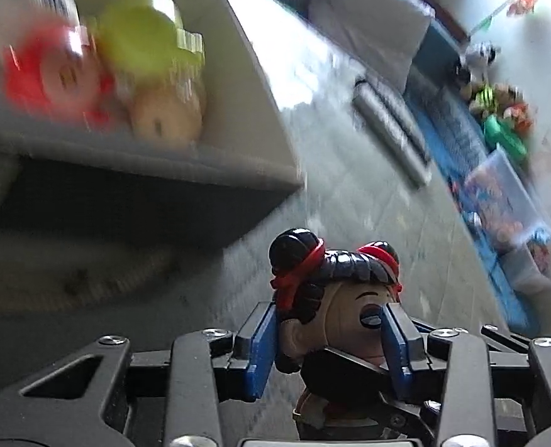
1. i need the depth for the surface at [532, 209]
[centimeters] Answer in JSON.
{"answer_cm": 175}
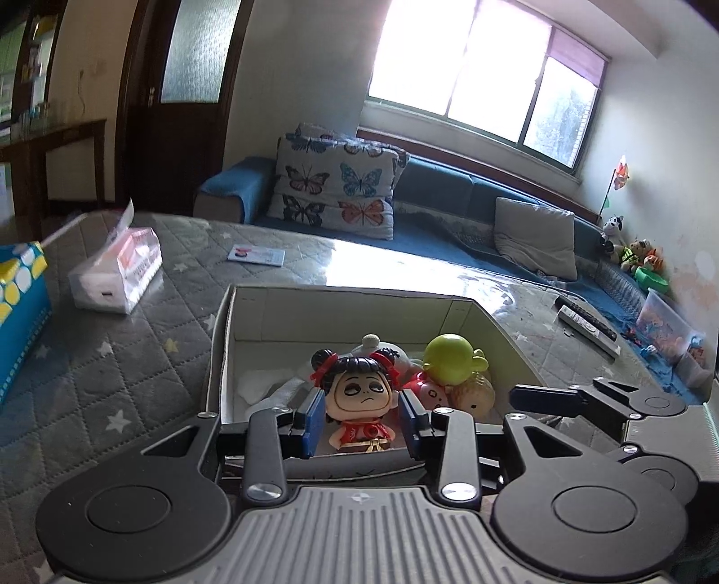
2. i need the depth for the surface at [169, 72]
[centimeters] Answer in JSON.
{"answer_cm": 161}
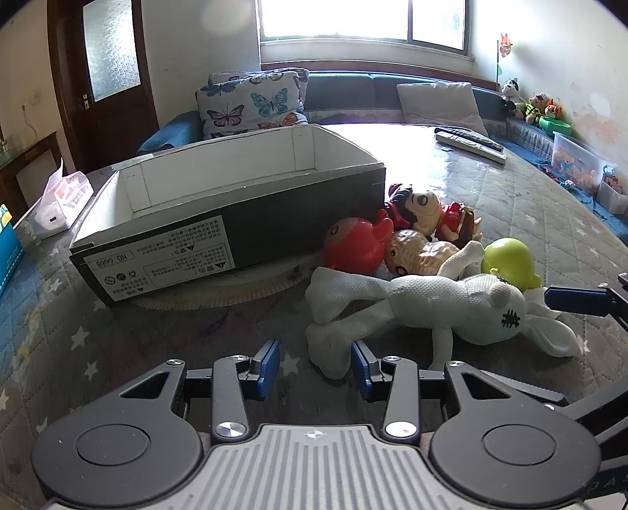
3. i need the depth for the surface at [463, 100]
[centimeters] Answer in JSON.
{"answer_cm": 159}
